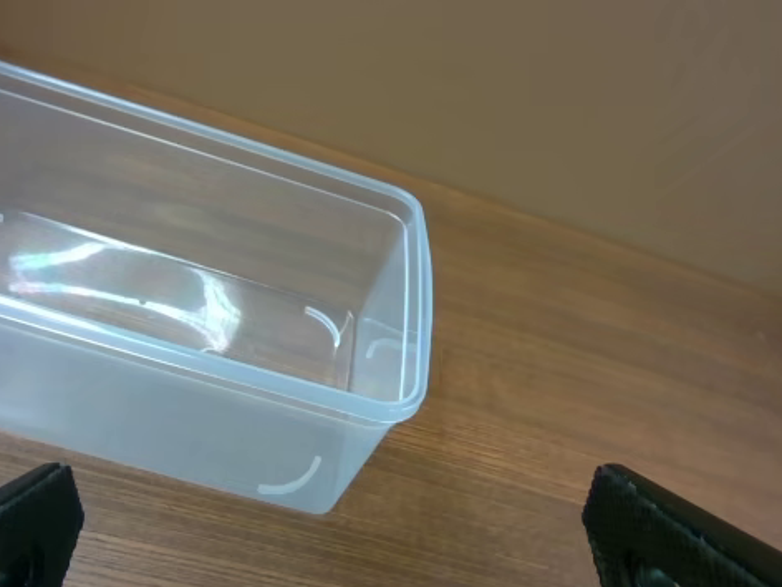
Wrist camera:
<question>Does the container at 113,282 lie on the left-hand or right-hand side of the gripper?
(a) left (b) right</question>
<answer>(a) left</answer>
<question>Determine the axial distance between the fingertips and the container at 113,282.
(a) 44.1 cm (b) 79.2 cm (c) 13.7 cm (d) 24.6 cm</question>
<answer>(d) 24.6 cm</answer>
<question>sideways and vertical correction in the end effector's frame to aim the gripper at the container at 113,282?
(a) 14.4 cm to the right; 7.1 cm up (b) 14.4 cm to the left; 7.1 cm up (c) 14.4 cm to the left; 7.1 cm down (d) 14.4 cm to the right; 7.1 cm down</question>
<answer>(c) 14.4 cm to the left; 7.1 cm down</answer>
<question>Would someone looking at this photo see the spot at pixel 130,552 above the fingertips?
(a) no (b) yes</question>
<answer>(a) no</answer>
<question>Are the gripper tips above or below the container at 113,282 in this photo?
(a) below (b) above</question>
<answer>(a) below</answer>
